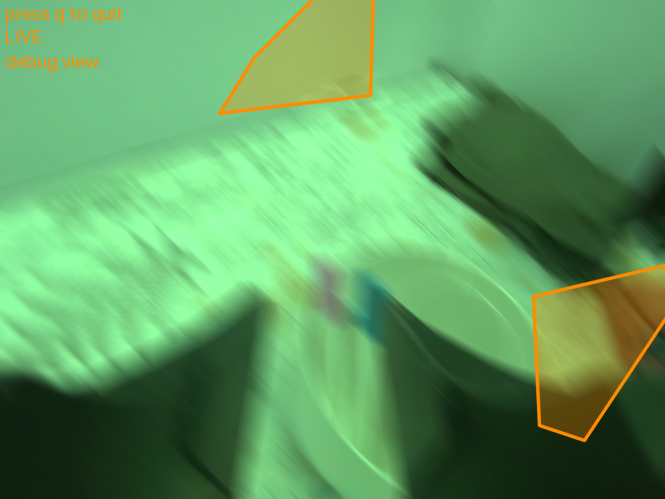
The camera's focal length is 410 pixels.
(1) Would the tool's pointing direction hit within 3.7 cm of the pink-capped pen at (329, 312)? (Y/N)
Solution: N
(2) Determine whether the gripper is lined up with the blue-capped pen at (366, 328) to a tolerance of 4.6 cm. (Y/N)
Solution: N
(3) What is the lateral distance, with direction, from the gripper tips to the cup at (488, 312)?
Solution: 9.1 cm to the right
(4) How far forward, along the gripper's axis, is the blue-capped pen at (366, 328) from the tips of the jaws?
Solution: 2.6 cm
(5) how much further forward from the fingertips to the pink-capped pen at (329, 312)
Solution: 3.4 cm
